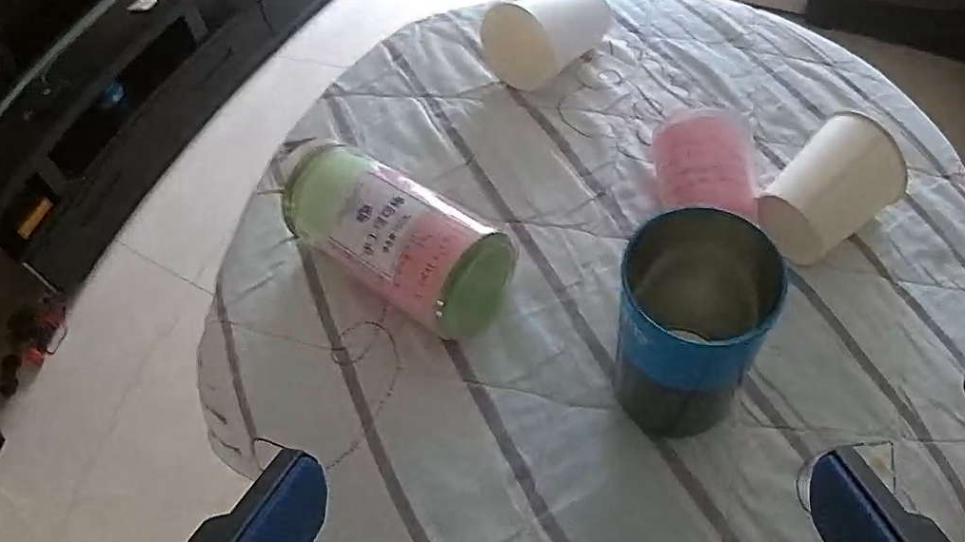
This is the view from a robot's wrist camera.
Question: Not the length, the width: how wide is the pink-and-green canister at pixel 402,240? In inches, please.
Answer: My estimate is 2.4 in.

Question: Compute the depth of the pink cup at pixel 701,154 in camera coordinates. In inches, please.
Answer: 12.7 in or so.

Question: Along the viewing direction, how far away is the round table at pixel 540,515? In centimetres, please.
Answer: Estimated at 27.1 cm.

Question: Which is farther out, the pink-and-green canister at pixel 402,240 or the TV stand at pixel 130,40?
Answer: It would be the TV stand.

